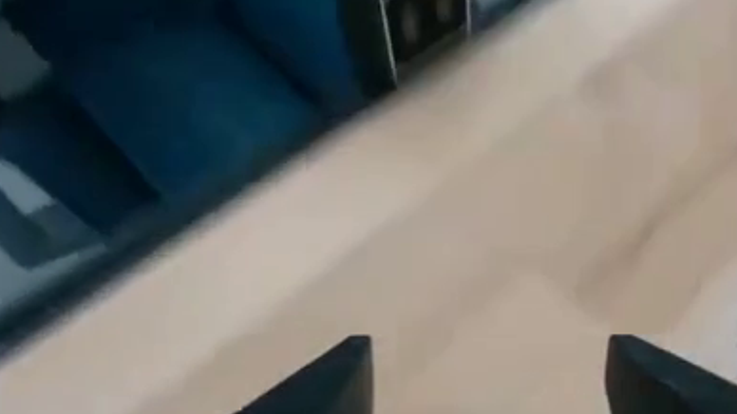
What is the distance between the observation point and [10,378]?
0.687 ft

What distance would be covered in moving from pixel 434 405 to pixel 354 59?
146mm

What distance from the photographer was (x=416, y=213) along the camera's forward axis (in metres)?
0.234

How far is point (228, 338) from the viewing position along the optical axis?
0.208 m

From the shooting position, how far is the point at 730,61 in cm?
27.2

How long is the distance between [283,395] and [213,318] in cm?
14.2

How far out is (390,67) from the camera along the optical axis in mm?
249

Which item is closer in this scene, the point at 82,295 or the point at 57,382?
the point at 57,382

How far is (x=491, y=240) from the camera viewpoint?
0.223m

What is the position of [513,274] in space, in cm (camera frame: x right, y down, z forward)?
(5.2, 2.4, 21.3)

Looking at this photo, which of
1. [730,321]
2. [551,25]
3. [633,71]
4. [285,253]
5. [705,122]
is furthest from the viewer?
[551,25]

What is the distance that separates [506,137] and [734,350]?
119 millimetres

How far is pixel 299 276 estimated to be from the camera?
8.72 inches

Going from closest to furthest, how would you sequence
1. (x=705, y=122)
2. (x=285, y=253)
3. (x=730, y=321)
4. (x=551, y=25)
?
(x=730, y=321) → (x=285, y=253) → (x=705, y=122) → (x=551, y=25)

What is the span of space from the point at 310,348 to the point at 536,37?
18.8 cm

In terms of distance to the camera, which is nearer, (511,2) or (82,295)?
(82,295)

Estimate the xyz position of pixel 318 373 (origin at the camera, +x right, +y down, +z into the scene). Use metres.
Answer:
(-0.007, 0.024, 0.086)

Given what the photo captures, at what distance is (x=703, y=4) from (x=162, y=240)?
10.92 inches

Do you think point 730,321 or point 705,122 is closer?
point 730,321

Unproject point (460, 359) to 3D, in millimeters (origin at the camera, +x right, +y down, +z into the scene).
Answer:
(30, 49, 194)

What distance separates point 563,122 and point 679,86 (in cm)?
5.9

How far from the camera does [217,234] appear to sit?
0.785ft

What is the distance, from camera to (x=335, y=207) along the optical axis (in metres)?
0.240
